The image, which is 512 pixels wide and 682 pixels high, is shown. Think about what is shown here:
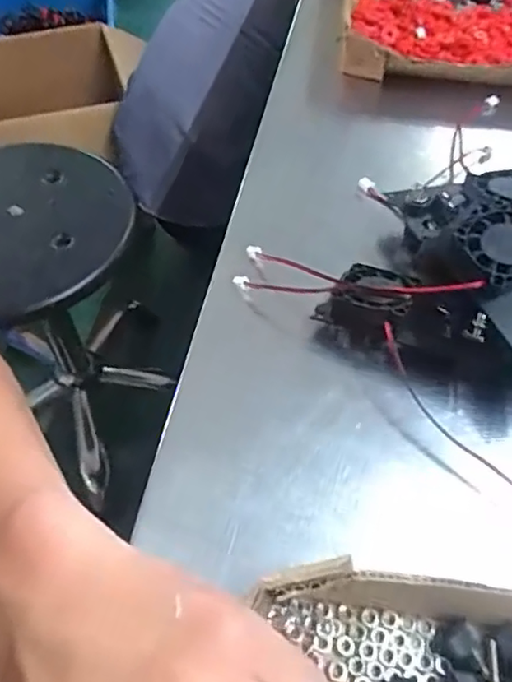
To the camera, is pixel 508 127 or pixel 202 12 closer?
pixel 508 127

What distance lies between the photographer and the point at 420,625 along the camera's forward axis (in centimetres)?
23.3

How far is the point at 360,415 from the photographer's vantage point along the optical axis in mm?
322

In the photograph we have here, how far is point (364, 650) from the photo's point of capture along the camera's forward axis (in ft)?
0.750

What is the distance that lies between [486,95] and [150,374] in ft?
2.660

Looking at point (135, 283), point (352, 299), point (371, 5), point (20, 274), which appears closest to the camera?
point (352, 299)

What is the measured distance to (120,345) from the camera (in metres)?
1.271

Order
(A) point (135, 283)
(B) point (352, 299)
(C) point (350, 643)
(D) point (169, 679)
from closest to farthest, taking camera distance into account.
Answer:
(D) point (169, 679) → (C) point (350, 643) → (B) point (352, 299) → (A) point (135, 283)

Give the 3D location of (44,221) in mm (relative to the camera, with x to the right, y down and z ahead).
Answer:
(-268, -153, 773)

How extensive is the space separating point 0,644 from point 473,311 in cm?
23.0

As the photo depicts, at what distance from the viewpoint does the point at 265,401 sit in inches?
13.61

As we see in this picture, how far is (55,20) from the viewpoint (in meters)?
1.491

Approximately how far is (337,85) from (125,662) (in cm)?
41.8

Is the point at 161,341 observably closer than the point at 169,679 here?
No

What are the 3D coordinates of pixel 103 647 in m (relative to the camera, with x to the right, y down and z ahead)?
(-0.039, 0.079, 0.161)

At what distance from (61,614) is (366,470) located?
19.4 centimetres

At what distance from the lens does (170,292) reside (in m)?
1.201

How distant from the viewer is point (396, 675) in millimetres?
223

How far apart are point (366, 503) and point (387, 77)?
0.312 meters

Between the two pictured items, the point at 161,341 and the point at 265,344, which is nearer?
the point at 265,344

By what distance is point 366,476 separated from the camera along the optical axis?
33.1 cm

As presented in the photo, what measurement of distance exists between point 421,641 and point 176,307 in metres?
1.024

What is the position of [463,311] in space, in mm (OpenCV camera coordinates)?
(101, -15, 286)
